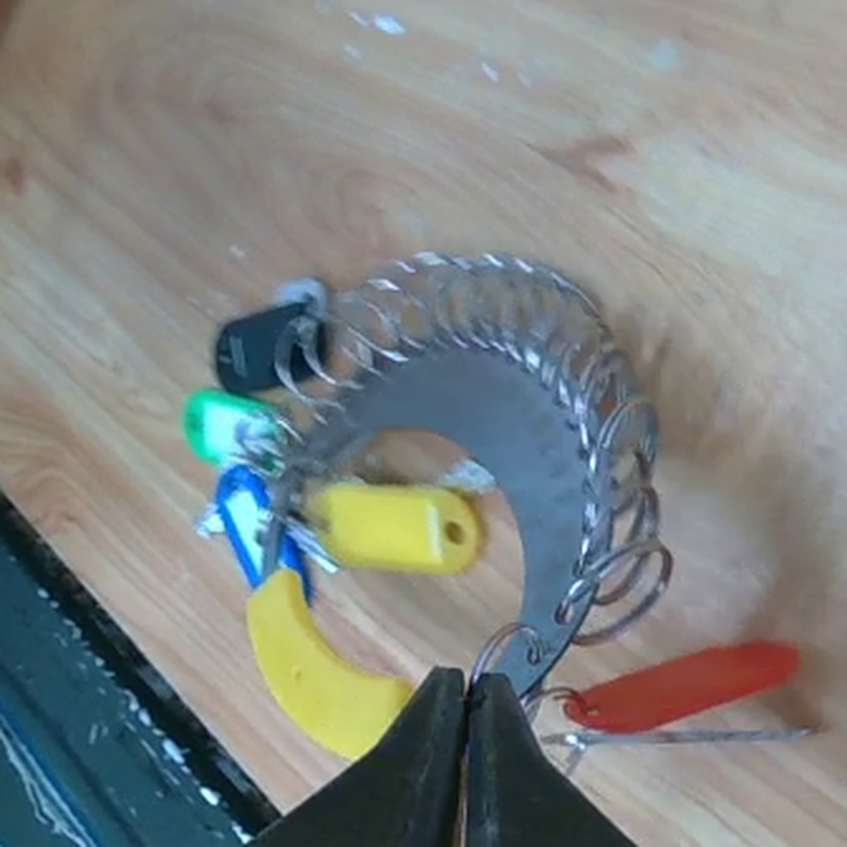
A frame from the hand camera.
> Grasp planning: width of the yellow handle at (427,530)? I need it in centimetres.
Approx. 2 cm.
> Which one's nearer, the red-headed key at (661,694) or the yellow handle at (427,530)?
The red-headed key.
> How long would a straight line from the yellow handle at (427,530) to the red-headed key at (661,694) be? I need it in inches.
Approx. 3 in.
